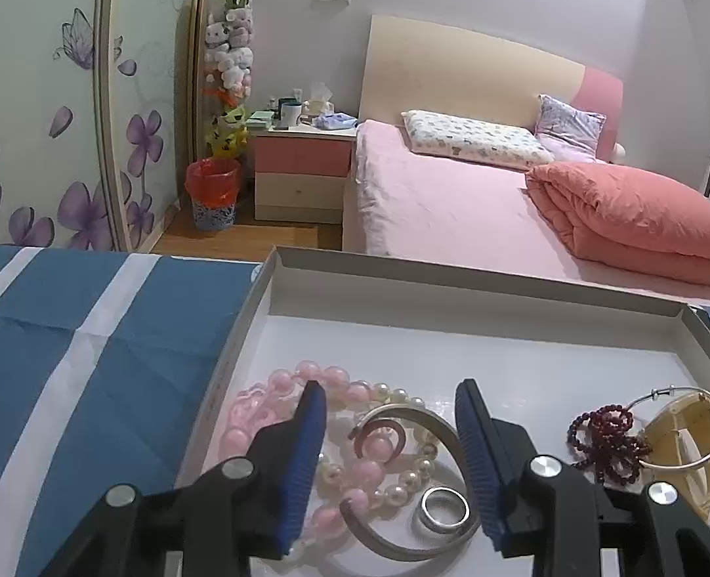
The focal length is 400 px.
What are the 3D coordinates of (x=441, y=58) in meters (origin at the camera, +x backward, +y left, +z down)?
(-1.731, -0.406, -1.144)

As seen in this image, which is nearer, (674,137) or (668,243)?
(668,243)

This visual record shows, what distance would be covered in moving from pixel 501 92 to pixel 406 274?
77.96 inches

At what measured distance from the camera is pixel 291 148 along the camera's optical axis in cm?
171.9

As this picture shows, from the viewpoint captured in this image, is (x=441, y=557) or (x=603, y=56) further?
(x=603, y=56)

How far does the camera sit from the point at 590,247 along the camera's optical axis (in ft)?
3.325

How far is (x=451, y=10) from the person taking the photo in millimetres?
1639

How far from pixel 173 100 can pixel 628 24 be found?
2.518m

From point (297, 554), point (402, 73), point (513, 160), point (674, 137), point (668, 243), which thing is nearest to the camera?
point (297, 554)

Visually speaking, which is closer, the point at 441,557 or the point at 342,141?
the point at 441,557

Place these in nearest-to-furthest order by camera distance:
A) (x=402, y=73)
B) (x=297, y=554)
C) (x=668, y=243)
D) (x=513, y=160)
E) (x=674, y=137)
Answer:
(x=297, y=554) → (x=668, y=243) → (x=513, y=160) → (x=402, y=73) → (x=674, y=137)

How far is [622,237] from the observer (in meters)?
0.941

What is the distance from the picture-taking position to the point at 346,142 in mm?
1694

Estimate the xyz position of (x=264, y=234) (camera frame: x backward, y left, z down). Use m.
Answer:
(-1.812, 0.416, -0.246)

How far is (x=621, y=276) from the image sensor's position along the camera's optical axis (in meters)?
0.999

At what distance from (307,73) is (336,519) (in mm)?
2072

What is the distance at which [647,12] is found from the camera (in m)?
1.488

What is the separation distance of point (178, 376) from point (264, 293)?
68 mm

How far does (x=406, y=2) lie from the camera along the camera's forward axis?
5.332 feet

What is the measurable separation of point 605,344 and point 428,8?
200.6 centimetres

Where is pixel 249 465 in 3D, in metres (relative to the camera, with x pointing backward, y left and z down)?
(-0.080, 0.024, 0.038)

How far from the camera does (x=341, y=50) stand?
5.801 ft

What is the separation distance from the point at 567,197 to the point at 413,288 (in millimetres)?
1108
